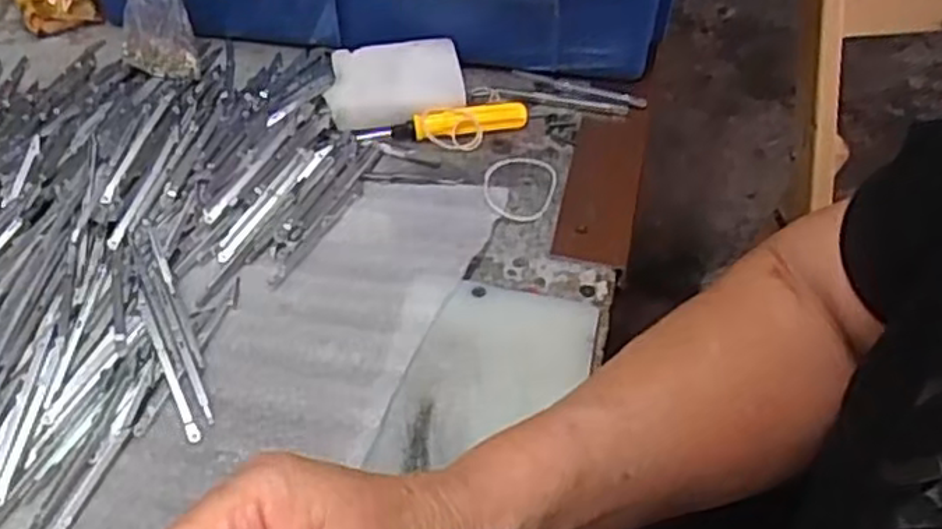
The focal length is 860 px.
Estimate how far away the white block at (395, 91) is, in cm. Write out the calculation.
Edges: (323, 96), (463, 77)
True span across the view ≈ 9.0 cm
Apparent span = sqrt((463 - 323)^2 + (96 - 77)^2) = 141 px
Depth = focal length * true span / apparent span = 860 * 9.0 / 141 = 54.9 cm
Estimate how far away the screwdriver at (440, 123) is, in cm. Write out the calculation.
Edges: (354, 137), (529, 113)
True span across the view ≈ 11.0 cm
Apparent span = sqrt((529 - 354)^2 + (137 - 113)^2) = 177 px
Depth = focal length * true span / apparent span = 860 * 11.0 / 177 = 53.4 cm
